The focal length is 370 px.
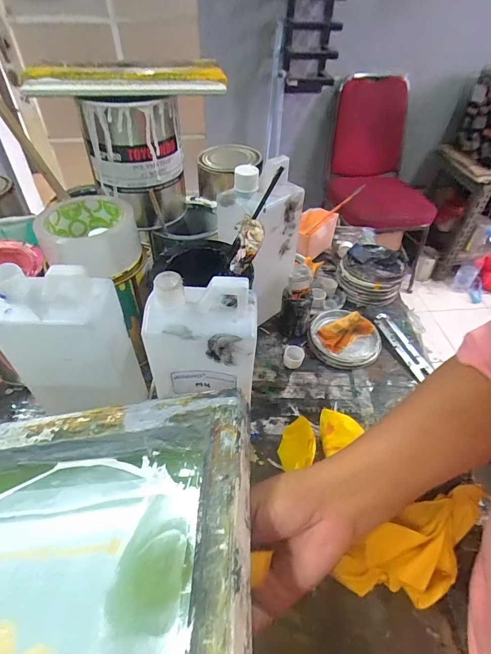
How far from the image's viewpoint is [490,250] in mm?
2067

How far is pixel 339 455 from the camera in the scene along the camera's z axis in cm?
30.9

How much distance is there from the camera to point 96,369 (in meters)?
0.339

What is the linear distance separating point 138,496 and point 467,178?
6.572ft

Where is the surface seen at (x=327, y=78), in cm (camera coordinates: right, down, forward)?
(33.8, -102.2, 154.2)

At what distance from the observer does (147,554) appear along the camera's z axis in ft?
0.850

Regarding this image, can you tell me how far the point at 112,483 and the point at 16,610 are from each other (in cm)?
9.5

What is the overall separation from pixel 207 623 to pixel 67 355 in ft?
0.754

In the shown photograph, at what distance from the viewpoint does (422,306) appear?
1.864 metres

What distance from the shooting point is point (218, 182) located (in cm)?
60.6

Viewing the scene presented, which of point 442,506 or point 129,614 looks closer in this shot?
point 129,614

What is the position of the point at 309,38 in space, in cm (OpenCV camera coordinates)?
(21.6, -97.7, 126.5)

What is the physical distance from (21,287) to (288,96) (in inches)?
61.90

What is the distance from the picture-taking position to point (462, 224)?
1.977 metres

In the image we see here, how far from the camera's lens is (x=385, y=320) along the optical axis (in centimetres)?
58.1

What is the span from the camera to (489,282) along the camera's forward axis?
204.2 cm

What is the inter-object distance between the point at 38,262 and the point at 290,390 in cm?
33.7

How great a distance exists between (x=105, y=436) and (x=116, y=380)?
2.71 inches

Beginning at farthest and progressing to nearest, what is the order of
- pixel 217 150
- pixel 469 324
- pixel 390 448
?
pixel 469 324 > pixel 217 150 > pixel 390 448

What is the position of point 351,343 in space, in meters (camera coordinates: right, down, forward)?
(0.154, 0.024, 0.544)

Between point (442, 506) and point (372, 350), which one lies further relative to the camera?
point (372, 350)

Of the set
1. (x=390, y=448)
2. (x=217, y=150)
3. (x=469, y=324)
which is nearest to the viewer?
(x=390, y=448)

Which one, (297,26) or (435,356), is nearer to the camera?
(297,26)
